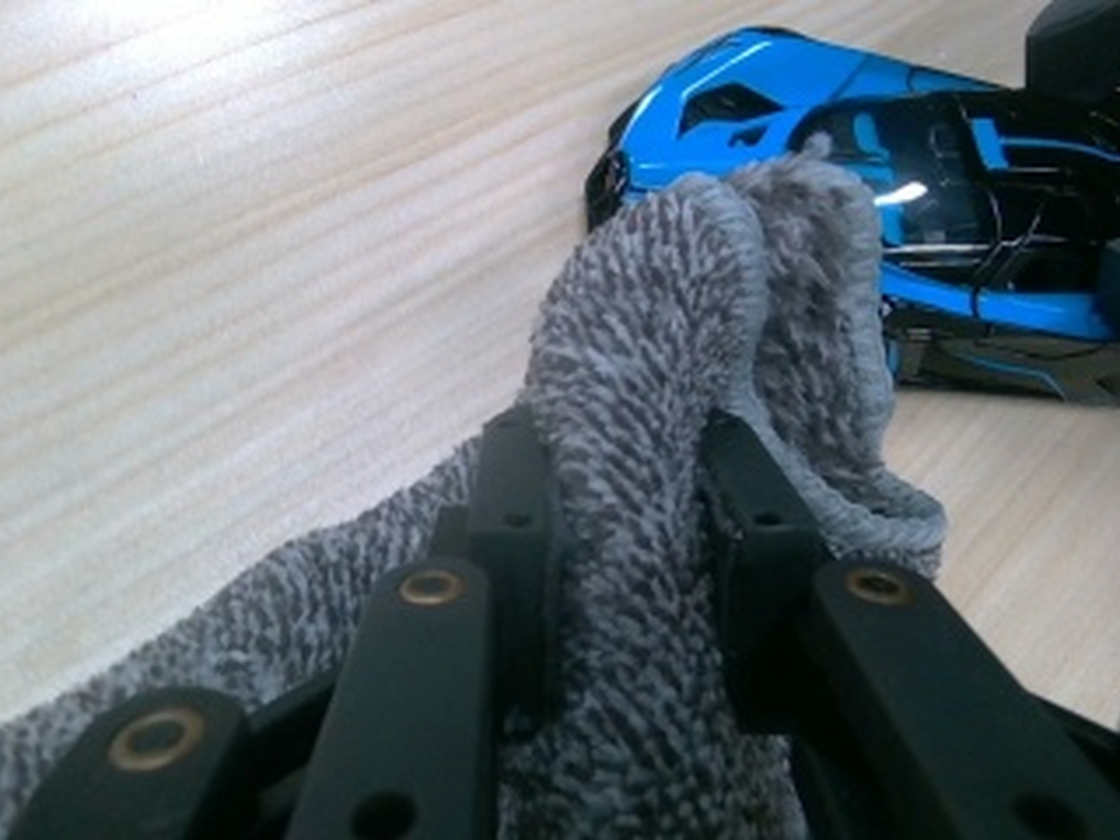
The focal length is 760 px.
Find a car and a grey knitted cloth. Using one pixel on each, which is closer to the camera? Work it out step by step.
Car: at (1041, 187), depth ≈ 13.0 cm
Grey knitted cloth: at (712, 306), depth ≈ 8.1 cm
Depths: 8.1 < 13.0
Closer to the camera: grey knitted cloth
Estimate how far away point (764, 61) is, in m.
0.14
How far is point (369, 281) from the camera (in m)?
0.14
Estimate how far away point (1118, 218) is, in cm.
13.2
